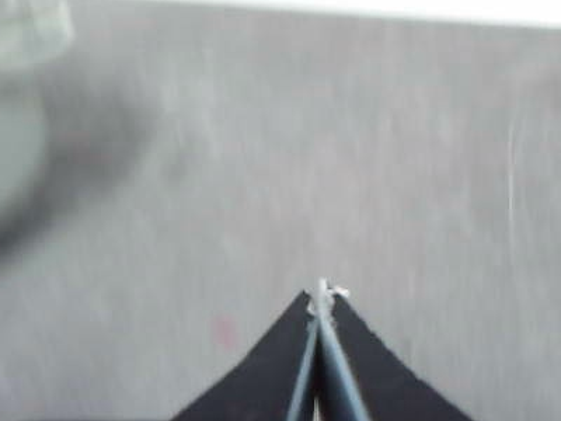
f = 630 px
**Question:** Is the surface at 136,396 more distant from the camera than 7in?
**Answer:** Yep.

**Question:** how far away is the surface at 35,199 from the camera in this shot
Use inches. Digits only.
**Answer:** 15.4

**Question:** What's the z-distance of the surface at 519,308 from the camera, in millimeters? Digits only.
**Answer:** 326

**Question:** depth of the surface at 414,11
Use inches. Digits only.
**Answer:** 27.6

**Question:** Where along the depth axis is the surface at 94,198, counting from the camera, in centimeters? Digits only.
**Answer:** 39.3

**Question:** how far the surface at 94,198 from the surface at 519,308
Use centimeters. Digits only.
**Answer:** 25.3

